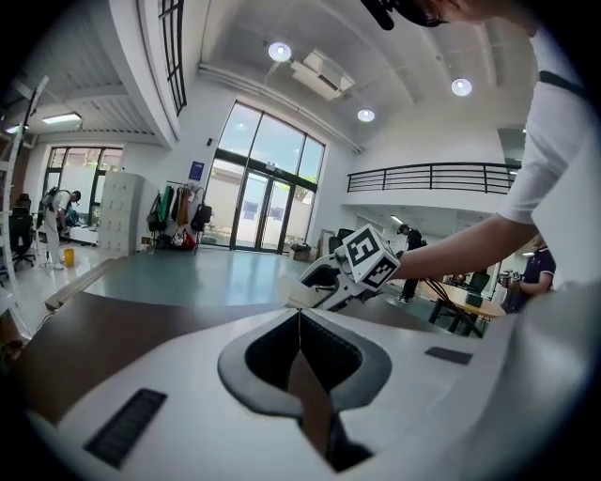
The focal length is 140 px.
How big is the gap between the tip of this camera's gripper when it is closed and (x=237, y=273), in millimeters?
2868

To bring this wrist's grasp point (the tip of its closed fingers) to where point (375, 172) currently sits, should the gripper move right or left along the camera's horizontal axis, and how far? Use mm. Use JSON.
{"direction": "right", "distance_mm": 2791}

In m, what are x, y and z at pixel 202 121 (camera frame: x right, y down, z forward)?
(-2.566, -3.128, 2.643)

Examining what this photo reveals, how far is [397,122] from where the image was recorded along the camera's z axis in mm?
3711

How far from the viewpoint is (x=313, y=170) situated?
5104 mm

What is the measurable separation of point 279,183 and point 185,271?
371.9 centimetres

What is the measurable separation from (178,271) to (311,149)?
553.7cm

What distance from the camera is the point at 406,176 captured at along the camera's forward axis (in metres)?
3.73

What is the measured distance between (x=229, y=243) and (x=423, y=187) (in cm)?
609.4

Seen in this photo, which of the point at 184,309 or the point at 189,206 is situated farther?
the point at 189,206

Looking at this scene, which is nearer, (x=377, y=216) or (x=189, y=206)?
(x=189, y=206)

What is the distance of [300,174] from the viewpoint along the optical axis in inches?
191.14

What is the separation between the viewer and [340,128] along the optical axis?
4.72 m

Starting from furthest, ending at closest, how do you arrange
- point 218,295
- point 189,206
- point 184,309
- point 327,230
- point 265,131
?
point 327,230 > point 265,131 > point 189,206 > point 218,295 > point 184,309

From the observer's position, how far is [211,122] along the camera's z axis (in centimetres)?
279.2

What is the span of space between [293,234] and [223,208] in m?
2.51

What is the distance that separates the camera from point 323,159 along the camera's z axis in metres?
5.13

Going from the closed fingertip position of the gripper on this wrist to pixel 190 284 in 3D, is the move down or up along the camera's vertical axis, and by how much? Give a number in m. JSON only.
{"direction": "down", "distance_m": 0.613}

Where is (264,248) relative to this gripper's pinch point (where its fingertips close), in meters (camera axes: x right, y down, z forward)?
(-1.204, 0.225, 4.584)

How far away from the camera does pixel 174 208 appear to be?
247.9 cm

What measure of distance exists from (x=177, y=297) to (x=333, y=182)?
5795mm

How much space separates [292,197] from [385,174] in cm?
339.7

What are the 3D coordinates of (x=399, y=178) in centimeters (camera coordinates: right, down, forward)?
(326.9, -204.6, 389.4)

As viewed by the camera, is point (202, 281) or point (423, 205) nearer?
point (202, 281)

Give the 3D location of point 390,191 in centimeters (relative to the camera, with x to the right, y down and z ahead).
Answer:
(302.7, -164.9, 417.0)

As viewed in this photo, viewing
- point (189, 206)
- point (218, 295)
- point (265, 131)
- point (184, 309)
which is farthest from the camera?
point (265, 131)

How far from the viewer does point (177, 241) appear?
2.63 m
